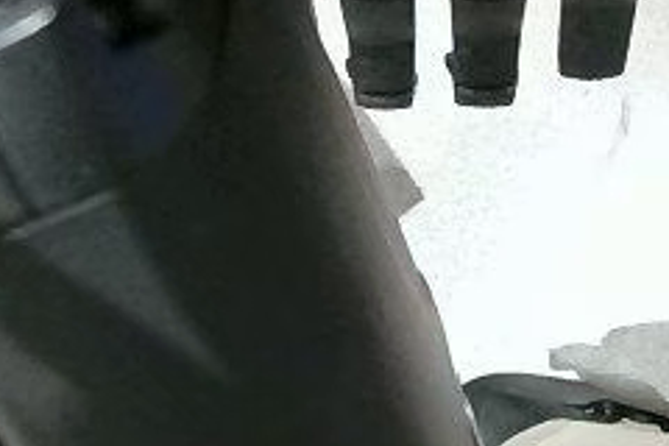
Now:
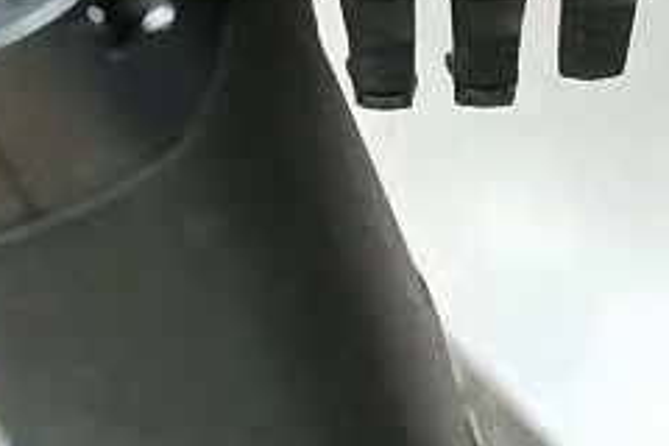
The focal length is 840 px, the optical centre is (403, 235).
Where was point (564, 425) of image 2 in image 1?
[407, 169]
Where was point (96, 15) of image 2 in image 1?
on the gripper
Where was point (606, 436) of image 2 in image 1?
[441, 182]
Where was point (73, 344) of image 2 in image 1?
on the gripper
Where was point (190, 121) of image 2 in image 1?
on the gripper
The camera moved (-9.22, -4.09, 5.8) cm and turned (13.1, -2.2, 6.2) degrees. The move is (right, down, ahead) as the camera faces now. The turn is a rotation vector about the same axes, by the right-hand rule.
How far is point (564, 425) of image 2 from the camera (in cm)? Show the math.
Match in image 1: (407, 169)
Lens distortion: small
Corrected for the turn = (407, 169) rotated by (-13.1, 2.2, -6.2) degrees = (443, 360)
Disparity in x = 443 − 564 = -121 px
Pixels from centre = 443 − 403 = 40 px
Depth = (focal length × move right − pixels from centre × move ahead) / disparity = (840 × (-9.22) − 40 × 5.8) / (-121) = (-7744.8 − 232) / (-121) = -7976.8 / (-121) = 65.9 cm
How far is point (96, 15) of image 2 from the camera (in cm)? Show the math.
Match in image 1: it moves with the camera, so can't triangulate
Depth by eye ≈ 4.8 cm
